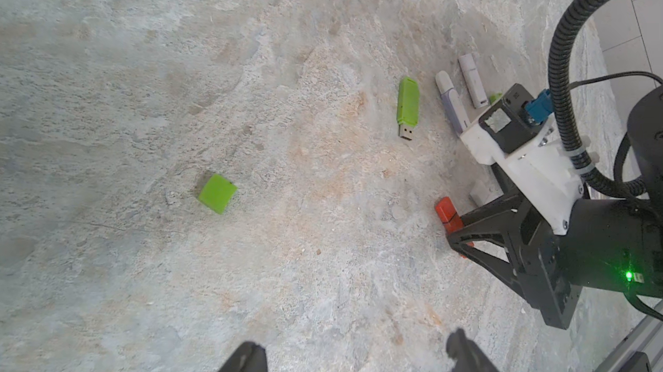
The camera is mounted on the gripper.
Cropping away the upper part of the picture bit by bit, which of the green cap @ (218, 191) or the green usb drive @ (407, 101) is the last to remain?
the green cap

Which direction would be a mistaken instruction for sliding from the green usb drive @ (407, 101) over to the green cap @ (218, 191) in this image, right or left?
right

If someone at the camera is told to take the leftmost of the two, which do they pick, the green cap @ (218, 191) or the green usb drive @ (407, 101)?
the green cap

In 'the green cap @ (218, 191) is ___ the camera than the green usb drive @ (407, 101)', which phrase, farther from or closer to, would make the sentence right?
closer to

